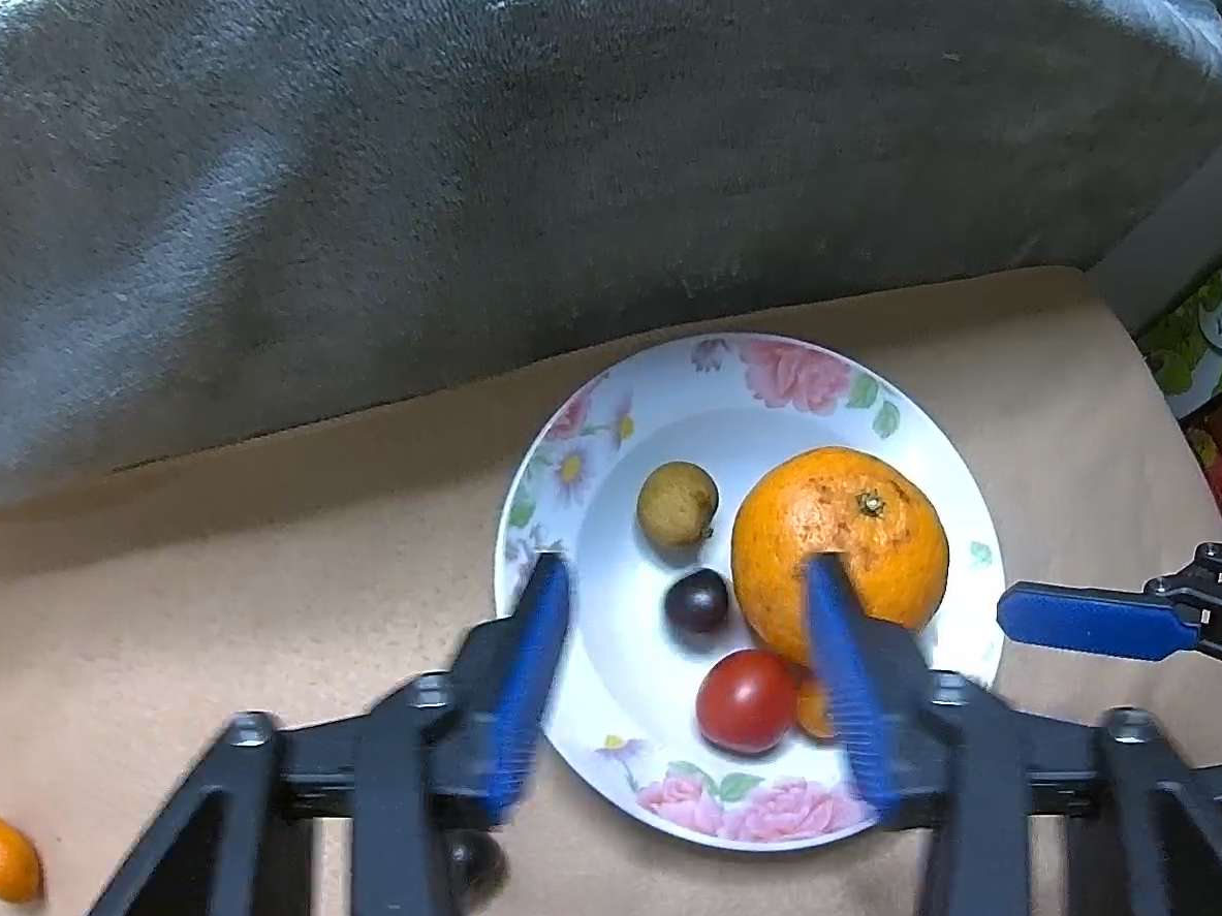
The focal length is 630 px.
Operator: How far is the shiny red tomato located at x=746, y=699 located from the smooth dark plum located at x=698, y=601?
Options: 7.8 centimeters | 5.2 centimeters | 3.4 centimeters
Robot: 3.4 centimeters
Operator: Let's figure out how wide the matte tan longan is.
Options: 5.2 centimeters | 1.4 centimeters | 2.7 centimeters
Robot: 2.7 centimeters
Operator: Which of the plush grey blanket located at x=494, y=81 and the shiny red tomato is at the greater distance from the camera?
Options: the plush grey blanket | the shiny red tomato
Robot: the shiny red tomato
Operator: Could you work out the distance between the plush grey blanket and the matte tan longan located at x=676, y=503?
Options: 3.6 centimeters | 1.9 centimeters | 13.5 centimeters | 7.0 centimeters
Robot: 13.5 centimeters
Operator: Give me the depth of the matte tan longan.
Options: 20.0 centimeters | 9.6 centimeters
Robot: 20.0 centimeters
